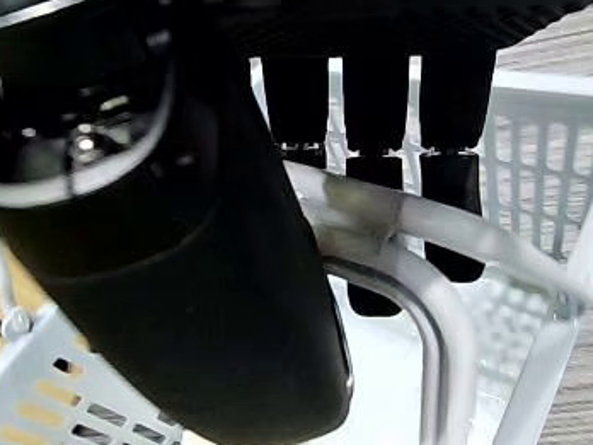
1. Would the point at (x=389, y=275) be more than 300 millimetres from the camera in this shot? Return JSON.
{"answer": false}
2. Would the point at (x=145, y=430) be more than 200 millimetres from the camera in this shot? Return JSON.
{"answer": true}
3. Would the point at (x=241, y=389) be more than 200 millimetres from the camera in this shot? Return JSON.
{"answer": false}
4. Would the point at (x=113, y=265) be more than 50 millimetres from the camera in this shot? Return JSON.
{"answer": true}
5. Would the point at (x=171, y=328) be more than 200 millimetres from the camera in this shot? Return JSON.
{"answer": false}
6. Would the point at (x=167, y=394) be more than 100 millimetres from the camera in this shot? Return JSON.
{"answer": false}
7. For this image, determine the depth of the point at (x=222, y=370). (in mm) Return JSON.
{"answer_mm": 80}
